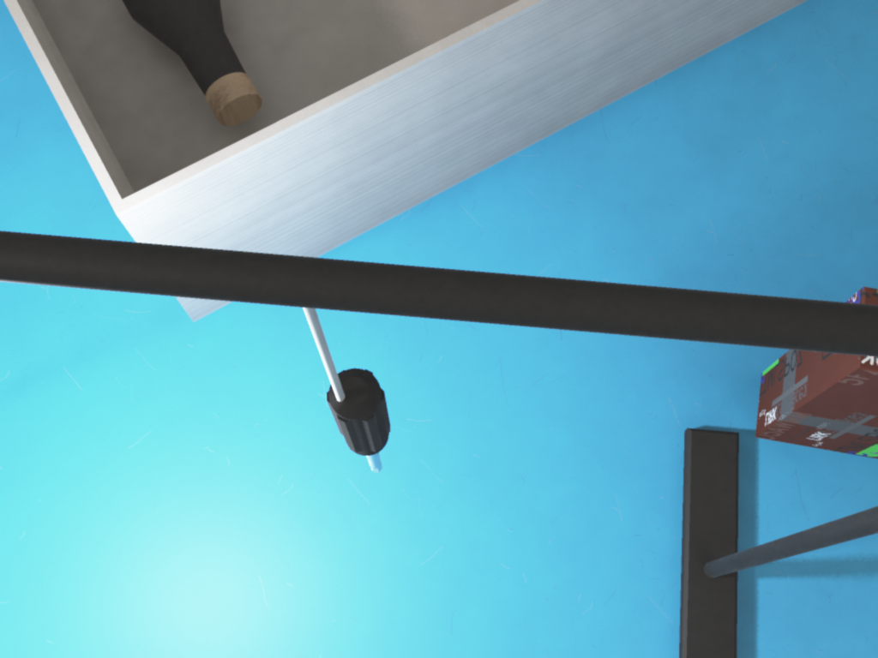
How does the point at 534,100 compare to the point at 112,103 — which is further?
the point at 112,103

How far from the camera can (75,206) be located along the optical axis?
2.252 feet

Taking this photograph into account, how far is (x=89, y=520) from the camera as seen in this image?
0.63 metres

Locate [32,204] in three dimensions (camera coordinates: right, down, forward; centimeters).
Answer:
(-25.5, -7.8, 68.7)

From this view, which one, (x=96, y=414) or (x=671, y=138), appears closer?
(x=96, y=414)

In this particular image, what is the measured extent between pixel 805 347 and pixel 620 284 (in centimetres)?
3.3

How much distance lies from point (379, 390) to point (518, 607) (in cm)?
37.7

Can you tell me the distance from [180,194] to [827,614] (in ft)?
1.38

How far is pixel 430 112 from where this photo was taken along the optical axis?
0.58 metres

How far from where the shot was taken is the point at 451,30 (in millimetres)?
720

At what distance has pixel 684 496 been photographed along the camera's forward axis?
24.82 inches

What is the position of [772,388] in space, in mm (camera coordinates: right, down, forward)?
(191, 34, 628)

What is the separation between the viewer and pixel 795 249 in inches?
26.82

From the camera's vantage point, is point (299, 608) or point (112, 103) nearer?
point (299, 608)

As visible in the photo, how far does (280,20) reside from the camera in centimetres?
72.2

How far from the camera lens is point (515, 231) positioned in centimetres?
68.3

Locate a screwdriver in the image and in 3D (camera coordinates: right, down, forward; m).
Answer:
(362, 414), at (-0.019, 0.021, 0.272)

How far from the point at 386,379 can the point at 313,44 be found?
0.23 m
